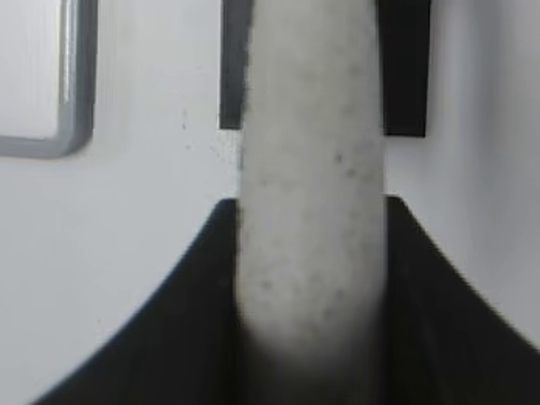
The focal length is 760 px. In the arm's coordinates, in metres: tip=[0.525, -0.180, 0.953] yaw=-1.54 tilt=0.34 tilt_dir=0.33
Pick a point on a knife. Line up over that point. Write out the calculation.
Knife: pixel (309, 67)
Going straight down, the gripper lands at: (312, 259)
Offset right in the picture ≈ 0.002 m
Offset up in the picture ≈ 0.033 m
Picture right, in the arm's axes = (cos(yaw), sin(yaw)) = (cos(-1.54), sin(-1.54)) = (0.031, -1.000)
Picture up, in the arm's axes = (-sin(yaw), cos(yaw)) = (1.000, 0.031)
Move = offset right × picture right + offset up × picture up = 0.002 × (0.031, -1.000) + 0.033 × (1.000, 0.031) = (0.033, -0.001) m
New position = tip + move = (0.525, -0.180) + (0.033, -0.001) = (0.558, -0.181) m
Length of the move = √(0.033² + (-0.001)²) = 0.033 m
Lined up already (within 0.02 m)? 0.033 ≥ 0.02, so no
